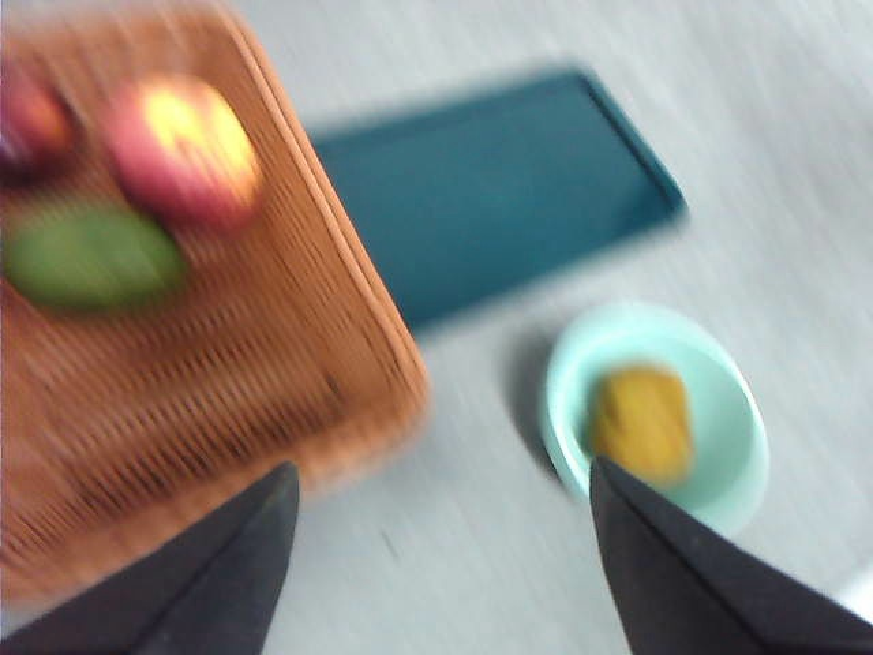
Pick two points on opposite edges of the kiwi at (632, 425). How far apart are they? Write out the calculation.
Physical span ≈ 5.3 cm
Opposite edges: (591, 425), (690, 425)
Span in pixels = 690 - 591 = 99 px
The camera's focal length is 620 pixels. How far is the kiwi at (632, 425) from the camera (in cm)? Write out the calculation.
Depth = focal length × physical span / span in pixels = 620 × 5.3 / 99 = 33.2 cm
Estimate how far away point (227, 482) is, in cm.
26.4
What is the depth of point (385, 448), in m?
0.278
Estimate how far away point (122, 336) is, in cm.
32.0
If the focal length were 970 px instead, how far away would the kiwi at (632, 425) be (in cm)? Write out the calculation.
Depth = focal length × physical span / span in pixels = 970 × 5.3 / 99 = 51.9 cm
